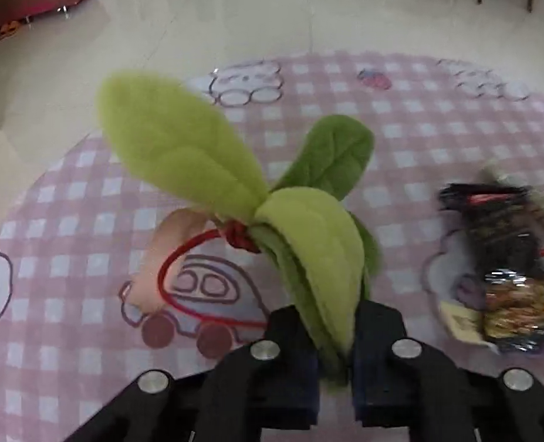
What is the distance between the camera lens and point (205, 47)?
158.4 centimetres

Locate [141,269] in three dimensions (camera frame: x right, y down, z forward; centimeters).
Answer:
(-6.4, 2.4, 16.8)

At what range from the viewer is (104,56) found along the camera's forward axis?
1.612m

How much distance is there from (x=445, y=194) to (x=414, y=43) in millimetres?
1804

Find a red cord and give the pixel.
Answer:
[162, 275]

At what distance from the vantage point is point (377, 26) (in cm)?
169.7

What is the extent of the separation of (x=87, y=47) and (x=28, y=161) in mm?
855

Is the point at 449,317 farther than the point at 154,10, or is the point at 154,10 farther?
the point at 154,10

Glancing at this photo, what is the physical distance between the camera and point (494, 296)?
130mm

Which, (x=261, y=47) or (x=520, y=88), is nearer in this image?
(x=520, y=88)

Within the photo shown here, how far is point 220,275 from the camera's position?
16.4 cm

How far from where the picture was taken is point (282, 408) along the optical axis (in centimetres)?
7.1

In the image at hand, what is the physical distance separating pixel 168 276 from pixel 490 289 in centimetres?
14.5

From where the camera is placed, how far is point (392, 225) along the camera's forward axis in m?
0.170

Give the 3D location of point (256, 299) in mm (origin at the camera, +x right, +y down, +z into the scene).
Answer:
(-7, 34, 156)

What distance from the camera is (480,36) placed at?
169.4 cm

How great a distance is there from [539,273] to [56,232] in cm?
25.3

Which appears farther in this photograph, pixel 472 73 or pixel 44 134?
pixel 44 134
